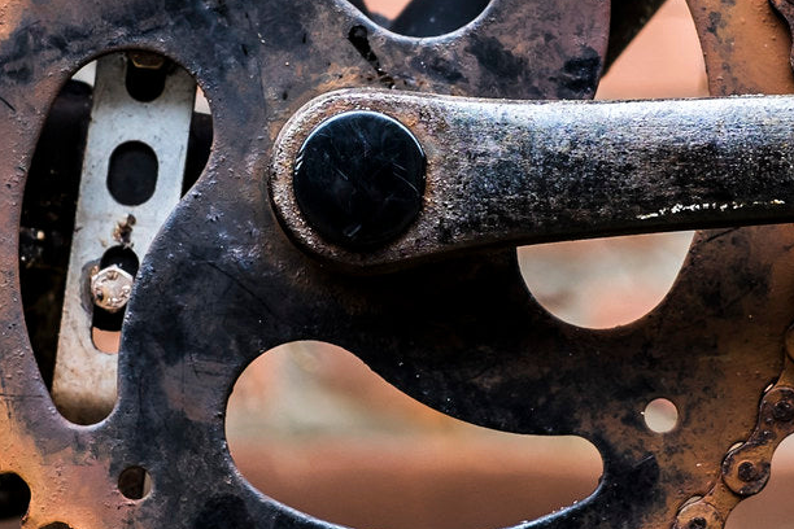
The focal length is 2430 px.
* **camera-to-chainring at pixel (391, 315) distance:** 43.6 cm
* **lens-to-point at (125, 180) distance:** 44.4 cm
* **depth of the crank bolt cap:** 41.9 cm
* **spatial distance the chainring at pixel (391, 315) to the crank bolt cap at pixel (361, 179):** 3.1 cm
